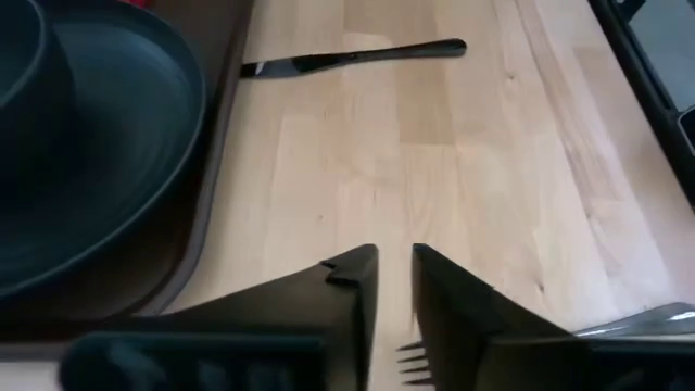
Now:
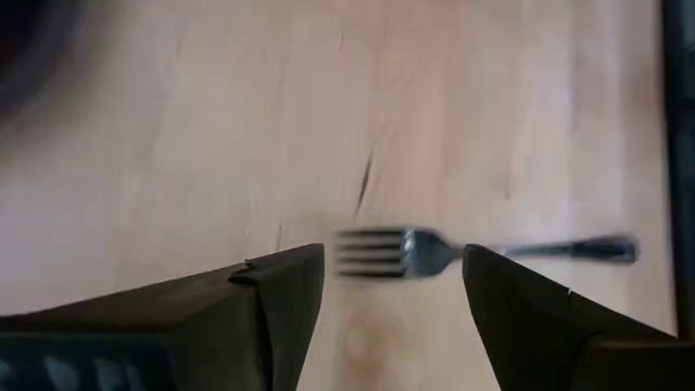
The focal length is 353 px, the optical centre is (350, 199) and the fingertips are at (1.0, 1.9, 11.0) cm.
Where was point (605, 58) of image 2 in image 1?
[600, 147]
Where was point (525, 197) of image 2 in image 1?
[560, 285]
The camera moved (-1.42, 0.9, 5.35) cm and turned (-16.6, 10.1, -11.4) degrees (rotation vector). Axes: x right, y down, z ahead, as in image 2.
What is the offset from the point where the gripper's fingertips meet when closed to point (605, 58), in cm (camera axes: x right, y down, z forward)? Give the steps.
Match in image 1: (600, 147)
Lens distortion: small
Without the rotation = (600, 147) rotated by (16.6, -10.1, 11.4) degrees = (543, 92)
Disparity in x = 543 - 605 = -62 px
Pixels from centre = 543 - 350 = 193 px
Depth = (focal length * move right - pixels from centre * move ahead) / disparity = (353 * (-1.42) - 193 * 5.35) / (-62) = (-501.26 - 1032.55) / (-62) = -1533.81 / (-62) = 24.7 cm
Right of the camera ≈ 18.1 cm
Down from the camera ≈ -10.0 cm
Offset = (right, down, depth) - fingertips = (18.1, -10.0, 24.7) - (1.0, 1.9, 11.0) = (17.1, -11.9, 13.7) cm
Between the fingers? no
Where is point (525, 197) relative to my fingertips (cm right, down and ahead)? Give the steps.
Match in image 1: (560, 285)
Lens distortion: small
Without the rotation = (560, 285) rotated by (16.6, -10.1, 11.4) degrees = (468, 208)
Disparity in x = 468 - 525 = -57 px
Pixels from centre = 468 - 350 = 118 px
Depth = (focal length * move right - pixels from centre * move ahead) / disparity = (353 * (-1.42) - 118 * 5.35) / (-57) = (-501.26 - 631.3) / (-57) = -1132.56 / (-57) = 19.9 cm
Right of the camera = (x - centre x) * depth / focal length = (525 - 350) * 19.9 / 353 = 9.9 cm
Down from the camera = (y - centre y) * depth / focal length = (197 - 199) * 19.9 / 353 = -0.1 cm
Offset = (right, down, depth) - fingertips = (9.9, -0.1, 19.9) - (1.0, 1.9, 11.0) = (8.9, -2.0, 8.9) cm
Between the fingers? no
